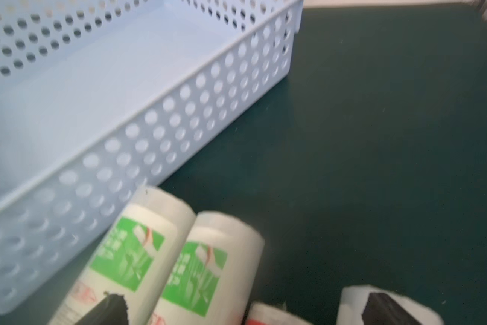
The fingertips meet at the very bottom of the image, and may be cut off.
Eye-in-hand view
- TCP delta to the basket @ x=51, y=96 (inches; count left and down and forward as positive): (+8.7, -1.1, +9.1)
